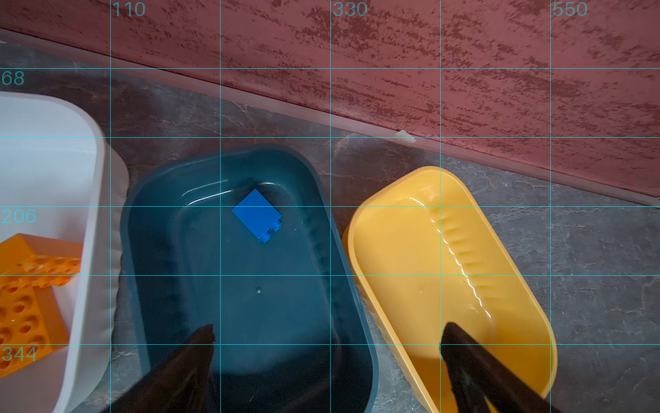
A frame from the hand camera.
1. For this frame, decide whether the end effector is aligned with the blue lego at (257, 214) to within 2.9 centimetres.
No
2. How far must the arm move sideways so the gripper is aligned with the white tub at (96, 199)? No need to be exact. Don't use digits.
Left by seventeen centimetres
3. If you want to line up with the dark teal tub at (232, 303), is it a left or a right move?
Left
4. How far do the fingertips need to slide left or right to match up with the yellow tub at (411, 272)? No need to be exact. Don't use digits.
Right by eleven centimetres
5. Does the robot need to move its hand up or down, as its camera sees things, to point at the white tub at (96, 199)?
Up
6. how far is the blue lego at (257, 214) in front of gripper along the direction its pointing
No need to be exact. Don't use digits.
Fourteen centimetres
